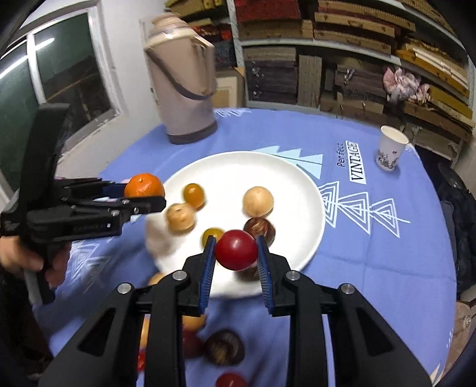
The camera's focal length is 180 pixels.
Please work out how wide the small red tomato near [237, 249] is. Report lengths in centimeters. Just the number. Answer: 2.7
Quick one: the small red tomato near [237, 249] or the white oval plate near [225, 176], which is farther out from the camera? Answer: white oval plate
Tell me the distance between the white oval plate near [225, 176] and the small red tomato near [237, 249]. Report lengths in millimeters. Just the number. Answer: 234
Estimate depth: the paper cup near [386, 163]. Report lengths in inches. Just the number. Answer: 11.6
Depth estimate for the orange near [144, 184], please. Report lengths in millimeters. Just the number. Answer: 175
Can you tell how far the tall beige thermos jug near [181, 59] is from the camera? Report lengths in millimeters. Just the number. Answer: 334
